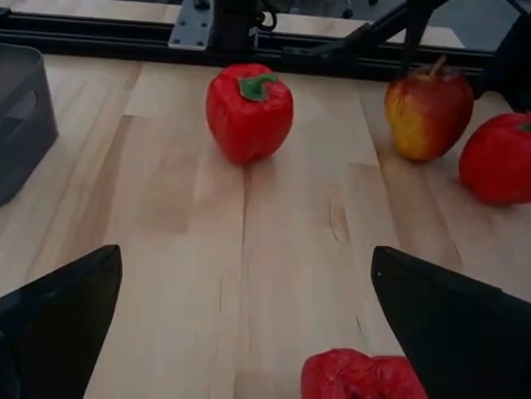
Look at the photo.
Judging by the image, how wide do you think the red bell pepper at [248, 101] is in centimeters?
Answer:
7.8 cm
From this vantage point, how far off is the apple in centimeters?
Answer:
33.0 cm
